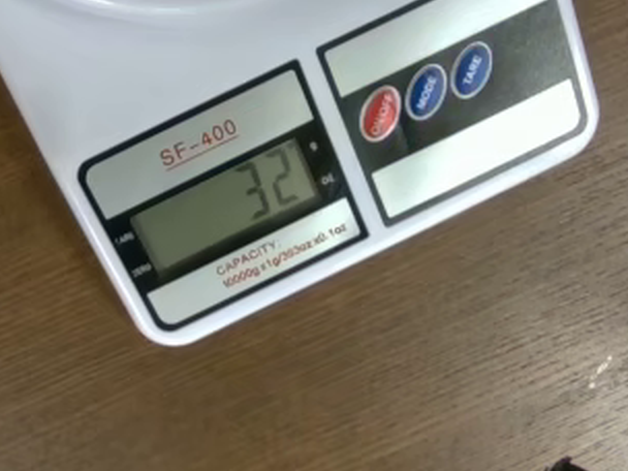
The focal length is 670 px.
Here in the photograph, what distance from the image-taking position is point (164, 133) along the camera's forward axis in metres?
0.18

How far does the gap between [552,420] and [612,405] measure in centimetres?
2.2

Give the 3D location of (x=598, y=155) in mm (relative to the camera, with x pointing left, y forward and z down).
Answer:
(-91, 231, -26)

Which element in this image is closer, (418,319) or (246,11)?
(246,11)

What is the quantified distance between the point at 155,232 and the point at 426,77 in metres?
0.09

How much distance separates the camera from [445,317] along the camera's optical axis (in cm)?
22.8

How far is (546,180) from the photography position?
0.750 feet

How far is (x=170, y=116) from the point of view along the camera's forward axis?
7.05 inches

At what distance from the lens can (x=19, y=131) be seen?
19.2 centimetres

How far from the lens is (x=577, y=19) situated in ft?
0.67

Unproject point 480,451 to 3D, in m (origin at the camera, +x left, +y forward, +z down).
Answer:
(-0.056, 0.237, 0.074)

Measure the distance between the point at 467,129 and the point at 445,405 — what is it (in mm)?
93

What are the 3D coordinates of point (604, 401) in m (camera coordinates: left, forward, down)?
(-0.100, 0.244, 0.058)

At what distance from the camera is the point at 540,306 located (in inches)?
9.22

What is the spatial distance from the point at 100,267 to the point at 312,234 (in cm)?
6.7

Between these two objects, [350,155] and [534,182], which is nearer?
[350,155]

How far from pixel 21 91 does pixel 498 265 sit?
156 mm

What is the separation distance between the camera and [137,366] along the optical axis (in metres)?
0.21

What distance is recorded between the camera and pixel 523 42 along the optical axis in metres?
0.20

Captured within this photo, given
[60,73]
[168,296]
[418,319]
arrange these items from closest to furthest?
[60,73]
[168,296]
[418,319]

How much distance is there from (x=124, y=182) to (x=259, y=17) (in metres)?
0.06

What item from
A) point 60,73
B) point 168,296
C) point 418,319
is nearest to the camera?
point 60,73
